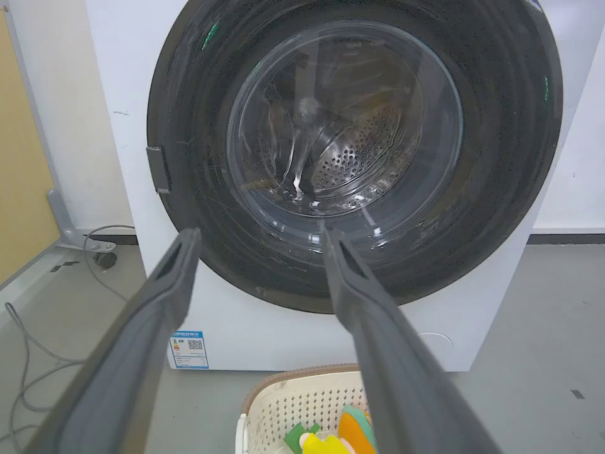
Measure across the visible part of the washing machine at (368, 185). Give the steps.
Actual size ≈ 55.3 cm
Edges: (125, 185), (546, 185)
Size in the image = 546 − 125 = 421 px
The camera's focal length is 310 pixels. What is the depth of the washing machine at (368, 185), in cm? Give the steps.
Distance from the camera = focal length × actual size / size in the image = 310 × 55.3 / 421 = 40.7 cm
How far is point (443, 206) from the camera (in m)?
0.420
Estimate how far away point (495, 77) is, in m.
0.331
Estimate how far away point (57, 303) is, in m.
0.887
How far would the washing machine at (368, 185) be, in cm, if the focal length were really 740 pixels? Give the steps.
Distance from the camera = focal length × actual size / size in the image = 740 × 55.3 / 421 = 97.2 cm
